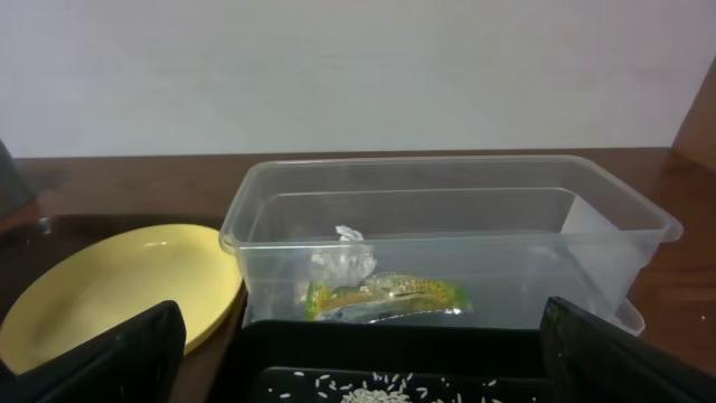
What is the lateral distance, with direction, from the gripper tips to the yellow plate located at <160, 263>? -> 7.9 inches to the left.
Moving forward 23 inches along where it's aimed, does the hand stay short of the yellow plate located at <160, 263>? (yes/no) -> no
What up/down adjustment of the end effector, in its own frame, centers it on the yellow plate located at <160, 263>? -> 5.5 inches down.
